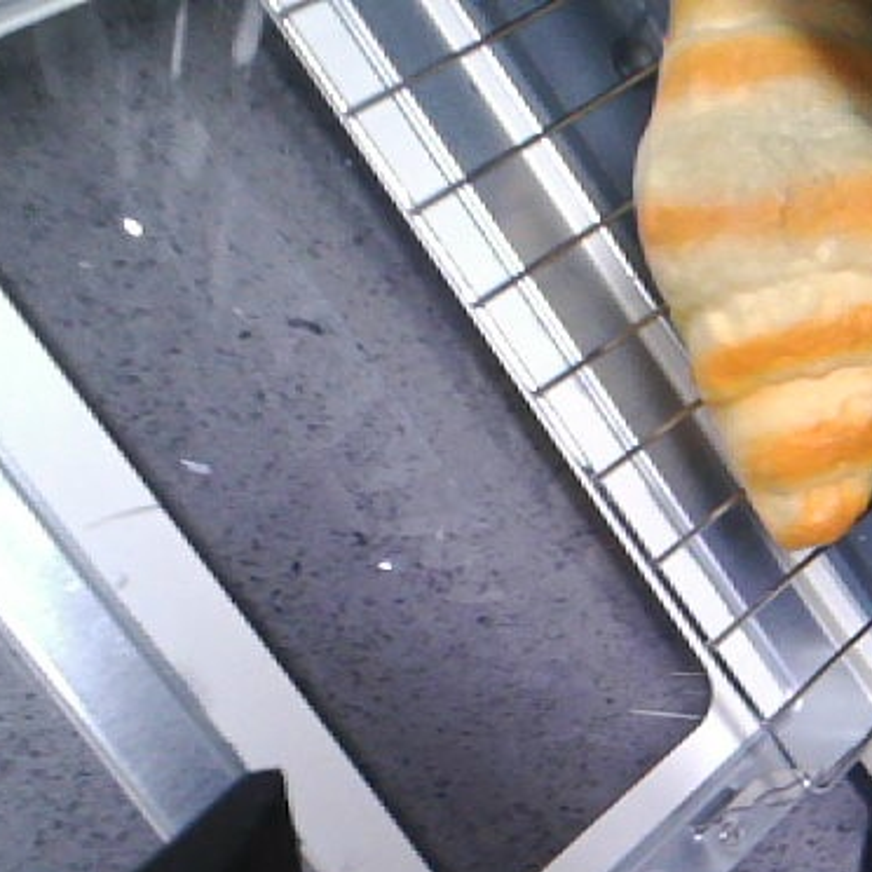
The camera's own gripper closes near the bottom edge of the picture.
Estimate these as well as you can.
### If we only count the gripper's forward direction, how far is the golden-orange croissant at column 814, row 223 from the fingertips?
13.5 cm

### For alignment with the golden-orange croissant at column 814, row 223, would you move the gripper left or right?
right

